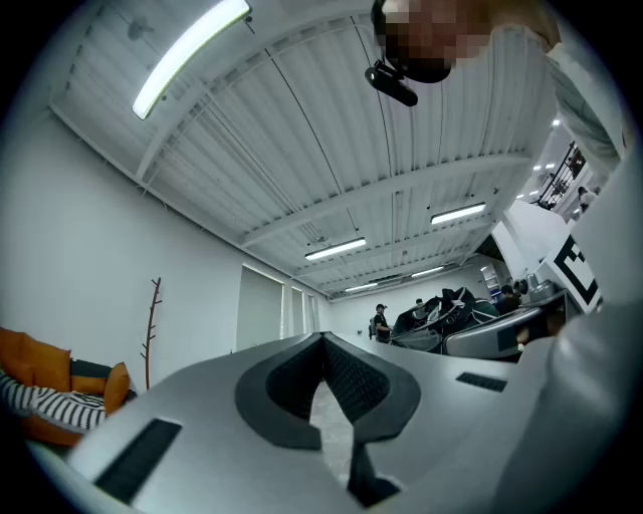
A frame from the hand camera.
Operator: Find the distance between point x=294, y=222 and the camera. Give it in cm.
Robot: About 219.2 cm.
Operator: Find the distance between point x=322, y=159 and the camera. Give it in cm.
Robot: About 154.0 cm.
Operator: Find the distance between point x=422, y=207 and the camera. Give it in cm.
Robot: About 234.2 cm.
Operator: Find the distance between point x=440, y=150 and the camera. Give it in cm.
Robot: About 136.2 cm.
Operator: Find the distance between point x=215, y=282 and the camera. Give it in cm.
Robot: About 207.6 cm.
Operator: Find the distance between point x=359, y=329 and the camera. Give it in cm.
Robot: About 469.0 cm.
